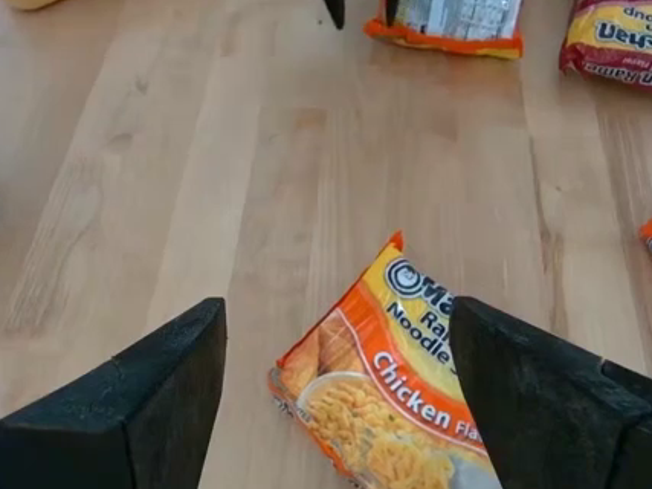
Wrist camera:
Input: depth from camera for the spot at column 614, row 147
(Unit: centimetres)
Output: 33.4 cm
Input: depth from camera for the spot at column 347, row 136
(Unit: centimetres)
Output: 34.6 cm
Input: depth from camera for the spot at column 603, row 156
(Unit: centimetres)
Output: 33.1 cm
Input: depth from camera for the spot at column 57, row 216
(Unit: centimetres)
Output: 32.5 cm
Input: depth from camera for the spot at column 235, row 243
(Unit: centimetres)
Output: 31.2 cm
Input: depth from camera for the spot at column 170, row 64
(Unit: centimetres)
Output: 38.3 cm
Input: does the spot at column 471, row 245 sit further than 68 cm away from the lens
True or false?
Output: false
Input: how far is the spot at column 57, row 216 from the spot at column 603, row 156 in real life
(Unit: centimetres)
Output: 36.6 cm
